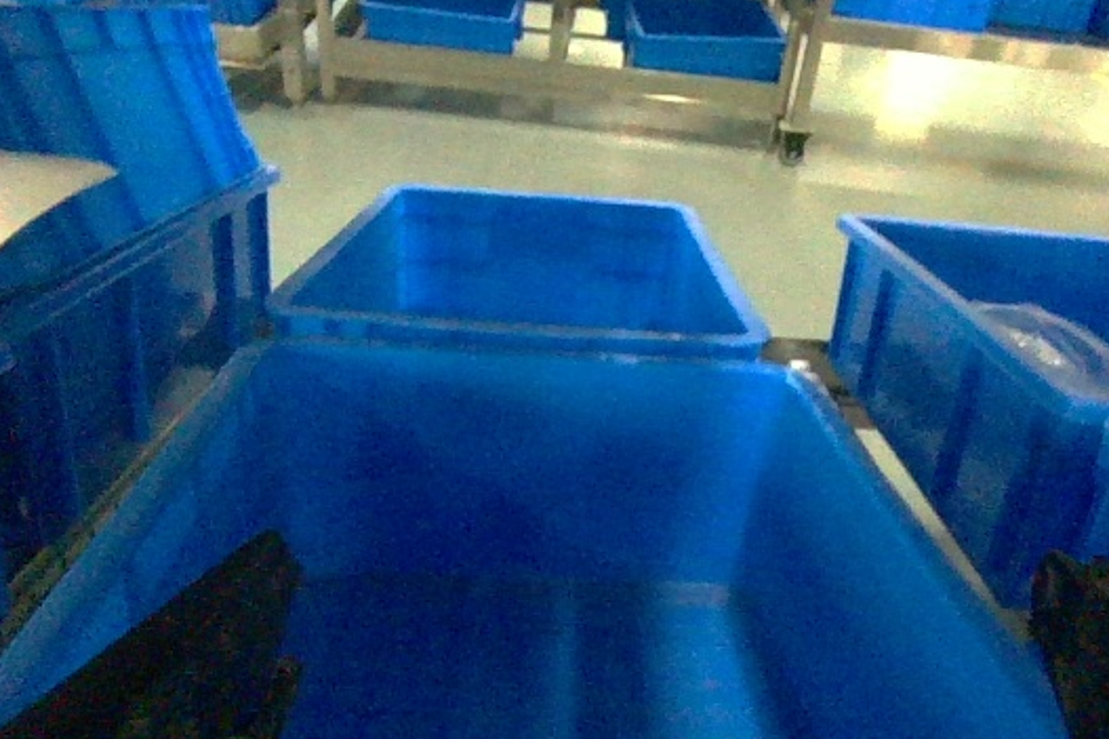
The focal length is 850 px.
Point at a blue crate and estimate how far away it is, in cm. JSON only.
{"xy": [457, 268], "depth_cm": 90.7}
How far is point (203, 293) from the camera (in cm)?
74.6
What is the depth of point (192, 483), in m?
0.357
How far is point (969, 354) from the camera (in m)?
0.629
